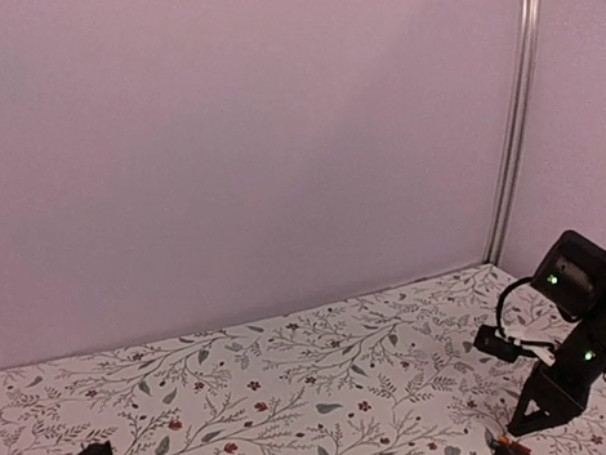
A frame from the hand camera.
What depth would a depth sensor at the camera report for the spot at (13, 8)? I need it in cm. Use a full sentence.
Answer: The camera sees the spot at (13, 8) at a depth of 38.2 centimeters.
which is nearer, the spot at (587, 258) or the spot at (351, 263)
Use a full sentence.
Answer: In the comparison between the spot at (587, 258) and the spot at (351, 263), the closer to the camera is the spot at (587, 258).
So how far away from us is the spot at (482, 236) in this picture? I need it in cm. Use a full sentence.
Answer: The spot at (482, 236) sits 91.6 centimeters from the camera.
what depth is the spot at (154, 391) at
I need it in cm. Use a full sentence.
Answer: From the lens, the spot at (154, 391) is about 50.8 centimeters away.
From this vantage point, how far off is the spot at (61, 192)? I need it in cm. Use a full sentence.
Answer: The depth of the spot at (61, 192) is 48.4 centimeters.
